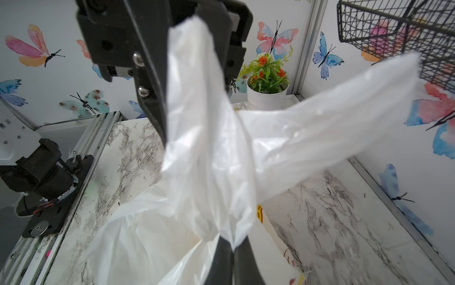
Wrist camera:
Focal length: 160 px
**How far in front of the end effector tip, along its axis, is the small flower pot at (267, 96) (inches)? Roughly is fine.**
15 in.

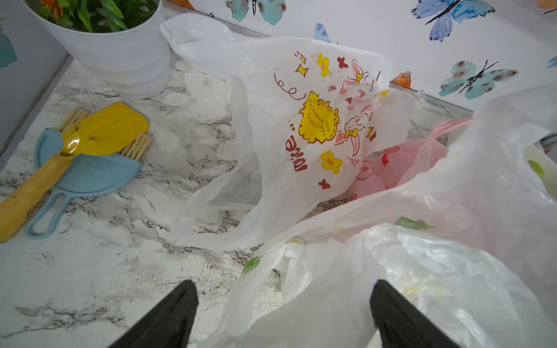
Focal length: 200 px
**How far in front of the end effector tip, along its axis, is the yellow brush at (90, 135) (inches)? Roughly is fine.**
8 in.

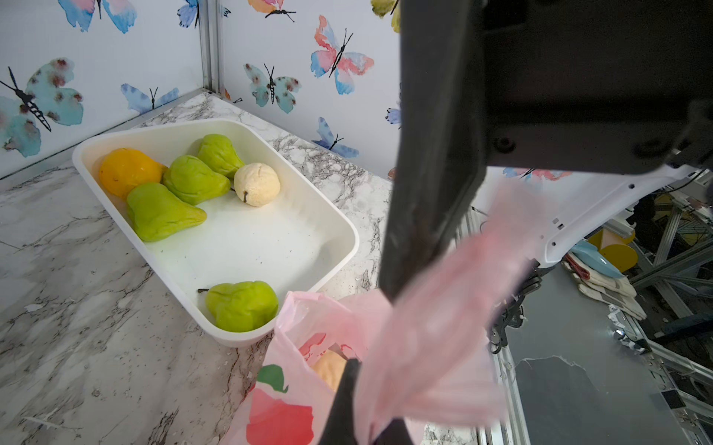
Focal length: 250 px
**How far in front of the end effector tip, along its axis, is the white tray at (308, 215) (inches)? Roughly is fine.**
14 in.

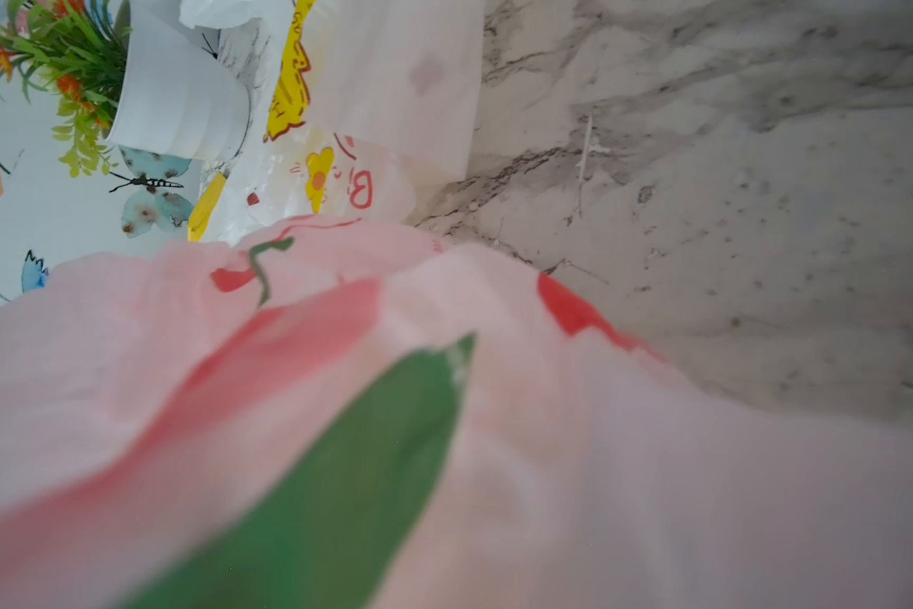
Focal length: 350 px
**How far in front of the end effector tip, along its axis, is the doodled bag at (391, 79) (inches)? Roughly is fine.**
5 in.

